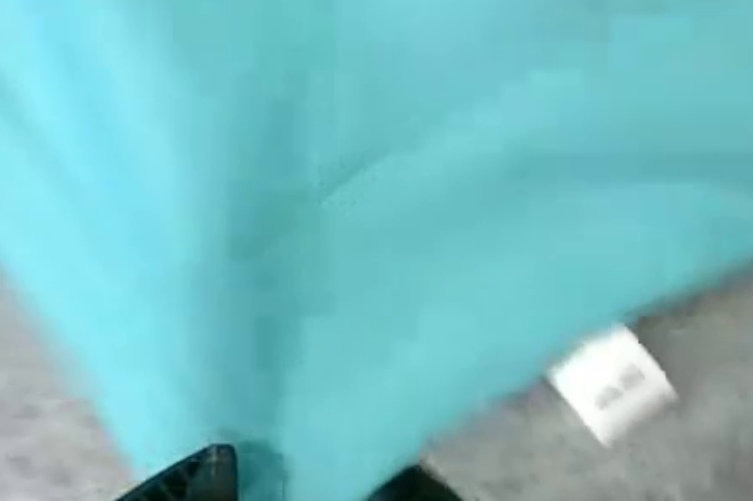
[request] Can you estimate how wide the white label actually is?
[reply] ~0.015 meters
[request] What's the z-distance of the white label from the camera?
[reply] ~0.132 meters
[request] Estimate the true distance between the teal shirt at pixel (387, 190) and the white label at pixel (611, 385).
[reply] ~0.051 meters
